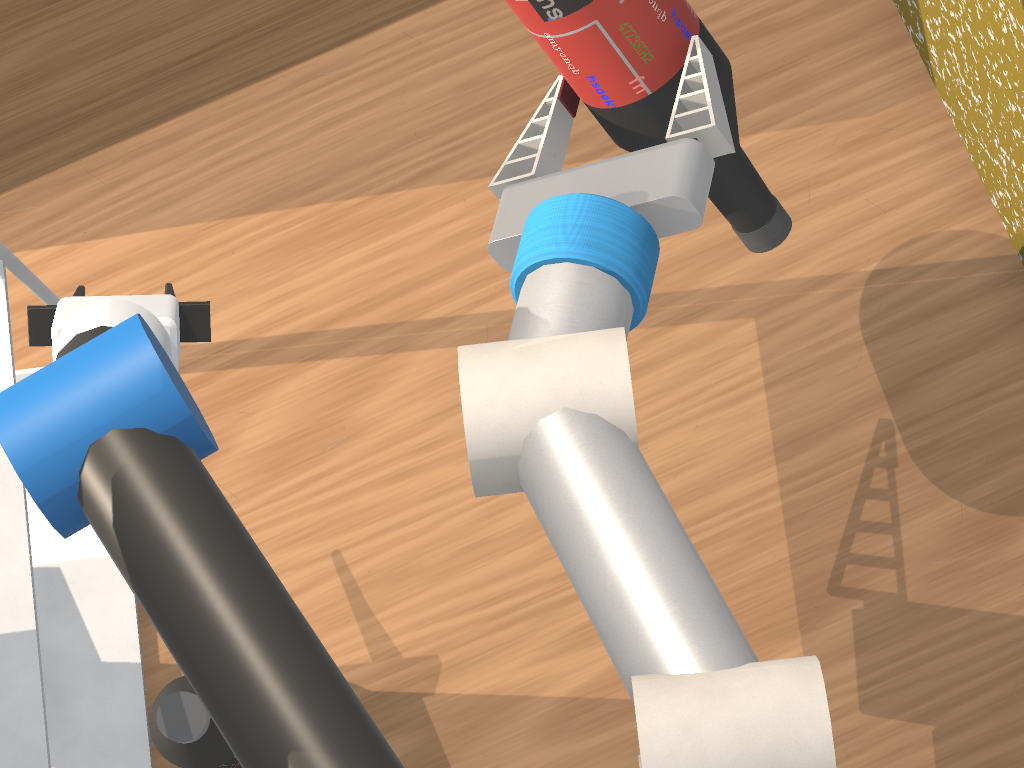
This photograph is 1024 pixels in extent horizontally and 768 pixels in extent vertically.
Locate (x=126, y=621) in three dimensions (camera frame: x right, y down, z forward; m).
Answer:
(-0.253, 0.156, 1.735)

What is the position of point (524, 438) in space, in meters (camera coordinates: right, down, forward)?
(0.006, 0.025, 1.229)

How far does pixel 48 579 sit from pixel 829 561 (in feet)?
1.685

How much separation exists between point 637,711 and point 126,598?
705 mm

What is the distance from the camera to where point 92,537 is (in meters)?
1.746

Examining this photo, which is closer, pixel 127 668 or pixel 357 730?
pixel 357 730

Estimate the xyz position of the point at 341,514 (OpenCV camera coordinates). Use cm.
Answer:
(-11.3, 8.6, 174.6)

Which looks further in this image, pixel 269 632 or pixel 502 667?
pixel 502 667

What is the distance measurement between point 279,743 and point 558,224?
1.009ft

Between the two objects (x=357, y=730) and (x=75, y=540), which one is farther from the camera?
(x=75, y=540)

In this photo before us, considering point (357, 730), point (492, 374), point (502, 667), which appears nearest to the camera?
point (357, 730)

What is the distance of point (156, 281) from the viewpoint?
178.1 cm

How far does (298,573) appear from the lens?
1.741m

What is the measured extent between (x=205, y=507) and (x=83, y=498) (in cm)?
6.3

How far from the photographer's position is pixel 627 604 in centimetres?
115.6

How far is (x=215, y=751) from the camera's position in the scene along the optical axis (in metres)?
1.592

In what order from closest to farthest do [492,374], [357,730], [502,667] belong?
[357,730], [492,374], [502,667]

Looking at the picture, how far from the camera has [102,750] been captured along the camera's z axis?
1720 millimetres

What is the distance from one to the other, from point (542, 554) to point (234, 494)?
20.9 centimetres

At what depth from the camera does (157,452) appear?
1216 millimetres

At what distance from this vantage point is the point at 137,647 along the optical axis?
173.1 centimetres

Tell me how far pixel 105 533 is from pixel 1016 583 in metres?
0.722

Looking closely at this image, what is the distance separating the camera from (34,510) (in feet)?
5.745
